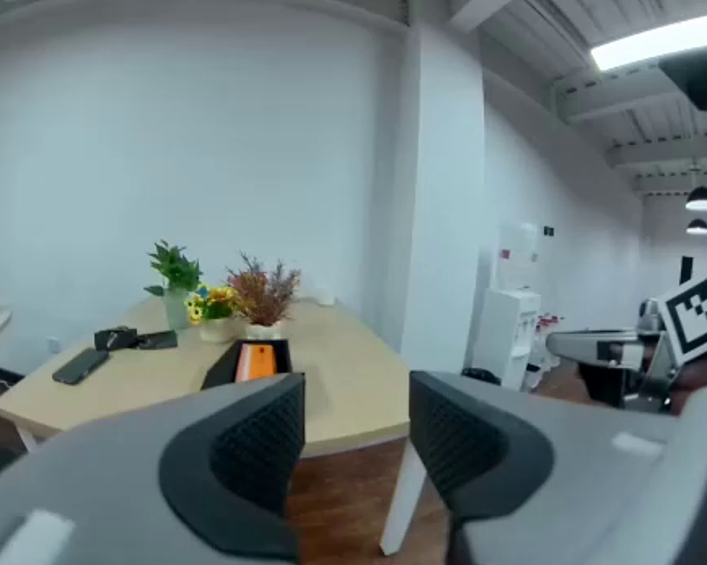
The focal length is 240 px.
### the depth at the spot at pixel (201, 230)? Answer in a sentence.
In this image, the depth of the spot at pixel (201, 230) is roughly 113cm.

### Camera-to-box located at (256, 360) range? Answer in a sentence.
The box located at (256, 360) lies at roughly 49cm from the camera.

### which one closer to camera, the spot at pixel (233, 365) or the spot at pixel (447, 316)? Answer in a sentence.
Comparing the spot at pixel (233, 365) and the spot at pixel (447, 316), the smaller distance from the camera belongs to the spot at pixel (233, 365).

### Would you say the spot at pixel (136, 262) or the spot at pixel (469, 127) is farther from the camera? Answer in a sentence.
Between the spot at pixel (469, 127) and the spot at pixel (136, 262), the one that lies farther from the camera is the spot at pixel (469, 127).

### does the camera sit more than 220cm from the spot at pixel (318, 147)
No.

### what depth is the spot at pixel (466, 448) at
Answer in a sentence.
The depth of the spot at pixel (466, 448) is 8cm.

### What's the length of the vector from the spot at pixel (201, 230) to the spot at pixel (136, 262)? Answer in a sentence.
The spot at pixel (201, 230) and the spot at pixel (136, 262) sit about 40cm from each other.

